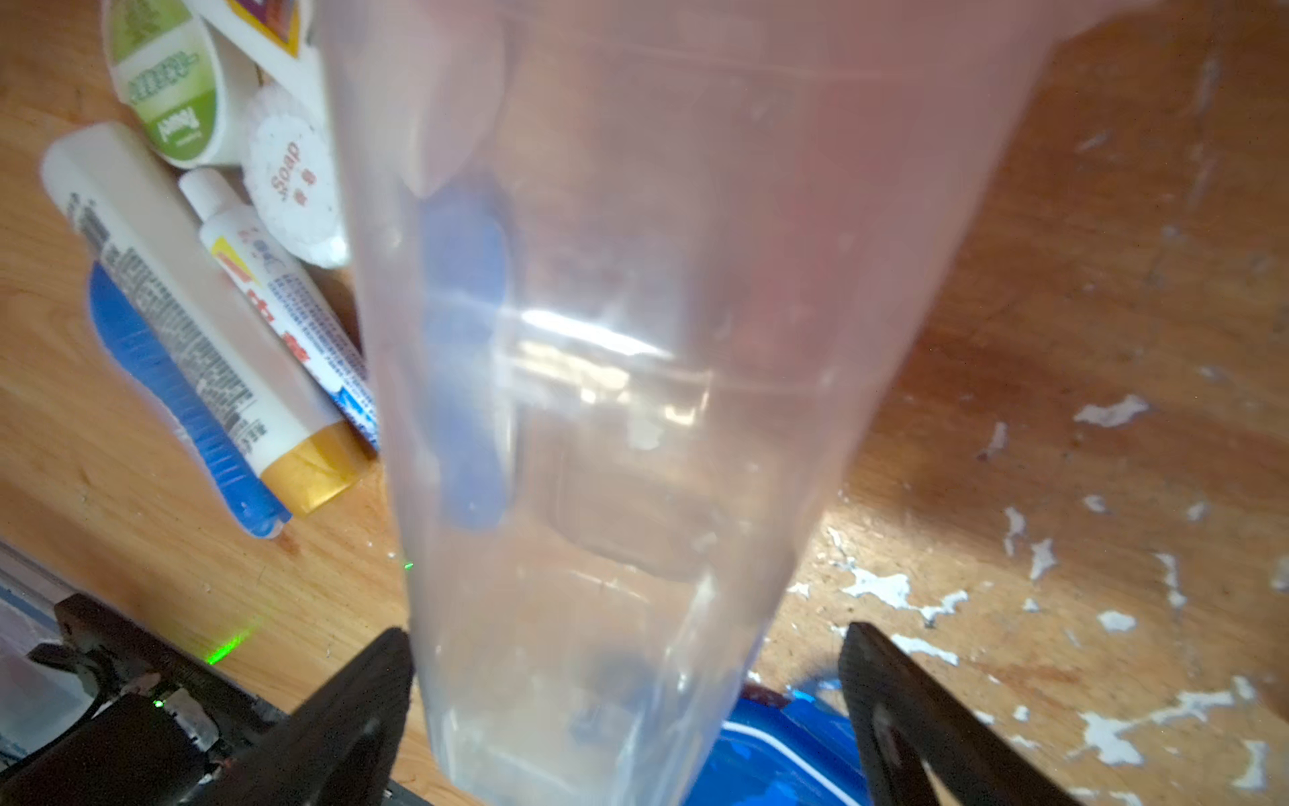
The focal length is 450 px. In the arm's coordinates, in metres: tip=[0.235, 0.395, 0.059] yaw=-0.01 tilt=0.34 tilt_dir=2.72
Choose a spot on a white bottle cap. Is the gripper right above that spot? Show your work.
White bottle cap: at (212, 197)
Going straight down, the gripper lands at: (678, 529)
Gap right in the picture ~ -0.135 m
Gap up in the picture ~ 0.087 m
Picture right, in the arm's axes = (cos(yaw), sin(yaw)) = (cos(-0.01), sin(-0.01)) = (1.000, -0.010)
Picture up, in the arm's axes = (-sin(yaw), cos(yaw)) = (0.010, 1.000)
Move = gap right * picture right + gap up * picture up = -0.135 * (1.000, -0.010) + 0.087 * (0.010, 1.000) = (-0.134, 0.088) m
Target = tip + move = (0.235, 0.395) + (-0.134, 0.088) = (0.101, 0.483) m
Length of the move = sqrt((-0.134)**2 + 0.088**2) = 0.160 m
Lined up (within 0.02 m)? 0.160 >= 0.02, so no
